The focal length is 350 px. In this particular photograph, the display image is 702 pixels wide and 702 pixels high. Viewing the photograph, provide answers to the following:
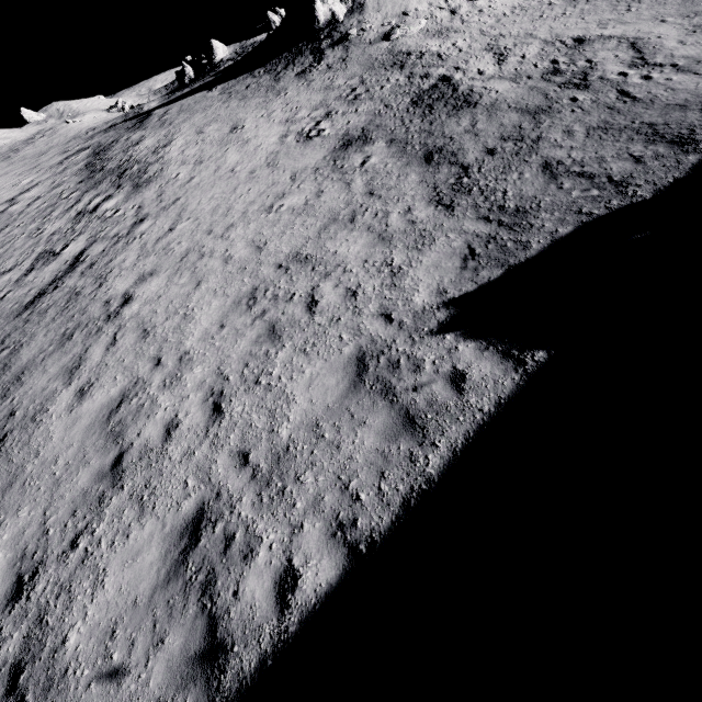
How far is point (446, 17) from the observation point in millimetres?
22891

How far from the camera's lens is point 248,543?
5.35 m

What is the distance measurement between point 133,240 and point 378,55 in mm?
18856

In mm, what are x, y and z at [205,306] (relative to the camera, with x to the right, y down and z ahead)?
(-4057, -1240, 9797)

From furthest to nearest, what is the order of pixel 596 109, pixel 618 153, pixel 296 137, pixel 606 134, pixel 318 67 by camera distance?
pixel 318 67 > pixel 296 137 > pixel 596 109 > pixel 606 134 > pixel 618 153

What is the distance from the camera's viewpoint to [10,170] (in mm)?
28578

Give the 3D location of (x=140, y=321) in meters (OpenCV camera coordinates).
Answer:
(-6.03, -0.83, 10.07)

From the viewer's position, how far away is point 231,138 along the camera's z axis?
18.6 m

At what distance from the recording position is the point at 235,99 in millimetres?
23531

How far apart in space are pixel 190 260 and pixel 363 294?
21.7 feet

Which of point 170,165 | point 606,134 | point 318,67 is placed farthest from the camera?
point 318,67

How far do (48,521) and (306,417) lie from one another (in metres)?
5.16

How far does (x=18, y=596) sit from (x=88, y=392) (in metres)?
4.32

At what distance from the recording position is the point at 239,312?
30.5 feet

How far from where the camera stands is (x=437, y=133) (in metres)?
13.4

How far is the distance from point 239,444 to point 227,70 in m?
38.3

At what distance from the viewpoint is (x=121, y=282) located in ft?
38.7

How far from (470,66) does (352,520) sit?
838 inches

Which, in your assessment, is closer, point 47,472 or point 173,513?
point 173,513

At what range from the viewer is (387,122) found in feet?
50.0

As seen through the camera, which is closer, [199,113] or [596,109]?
[596,109]

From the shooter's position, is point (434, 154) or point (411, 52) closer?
point (434, 154)

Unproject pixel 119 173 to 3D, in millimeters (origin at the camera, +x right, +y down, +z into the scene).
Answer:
(-12744, -9731, 19281)
